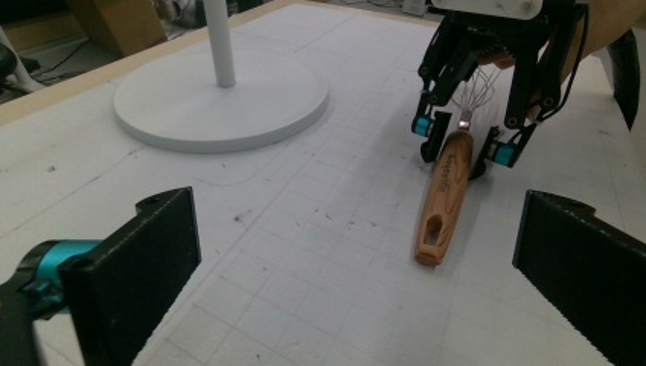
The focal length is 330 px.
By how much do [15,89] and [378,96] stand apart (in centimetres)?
183.1

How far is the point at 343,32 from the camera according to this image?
55.2 centimetres

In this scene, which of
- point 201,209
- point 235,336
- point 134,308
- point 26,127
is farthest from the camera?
point 26,127

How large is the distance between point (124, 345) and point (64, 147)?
0.282 m

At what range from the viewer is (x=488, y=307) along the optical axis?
17.8 cm

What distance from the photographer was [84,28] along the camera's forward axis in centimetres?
198.8

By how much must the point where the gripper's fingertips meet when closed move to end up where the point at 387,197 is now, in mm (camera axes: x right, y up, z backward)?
(38, -3, -129)

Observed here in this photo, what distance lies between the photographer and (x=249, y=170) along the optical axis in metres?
0.261

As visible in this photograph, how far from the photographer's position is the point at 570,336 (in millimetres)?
168

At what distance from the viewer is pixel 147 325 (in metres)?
0.070

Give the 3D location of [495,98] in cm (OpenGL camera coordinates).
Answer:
(19.9, 9.8, -38.0)

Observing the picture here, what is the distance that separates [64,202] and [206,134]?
10.8cm

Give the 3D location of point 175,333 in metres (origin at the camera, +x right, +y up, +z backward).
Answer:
(-0.071, -0.073, -0.159)

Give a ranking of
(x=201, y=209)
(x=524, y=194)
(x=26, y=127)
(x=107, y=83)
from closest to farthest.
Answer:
(x=201, y=209) < (x=524, y=194) < (x=26, y=127) < (x=107, y=83)

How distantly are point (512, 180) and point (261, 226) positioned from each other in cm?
20.2

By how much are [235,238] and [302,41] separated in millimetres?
391

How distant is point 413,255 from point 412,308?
3.6 cm

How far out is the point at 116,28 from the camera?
1796mm

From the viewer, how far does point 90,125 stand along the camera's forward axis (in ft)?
0.987

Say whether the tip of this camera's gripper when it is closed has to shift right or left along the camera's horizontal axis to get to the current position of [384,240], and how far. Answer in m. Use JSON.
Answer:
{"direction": "right", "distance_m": 0.030}

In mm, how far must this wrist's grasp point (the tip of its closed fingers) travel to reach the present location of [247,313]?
95

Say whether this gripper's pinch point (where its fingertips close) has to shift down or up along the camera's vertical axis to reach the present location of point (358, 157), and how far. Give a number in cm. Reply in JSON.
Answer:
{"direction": "up", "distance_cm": 2.9}

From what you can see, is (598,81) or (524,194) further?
(598,81)

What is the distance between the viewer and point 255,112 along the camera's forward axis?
306mm

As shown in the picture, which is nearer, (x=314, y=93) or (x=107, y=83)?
(x=314, y=93)

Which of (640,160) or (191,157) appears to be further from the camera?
(640,160)

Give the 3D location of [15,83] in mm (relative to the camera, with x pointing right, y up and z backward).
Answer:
(-1352, 441, -1447)
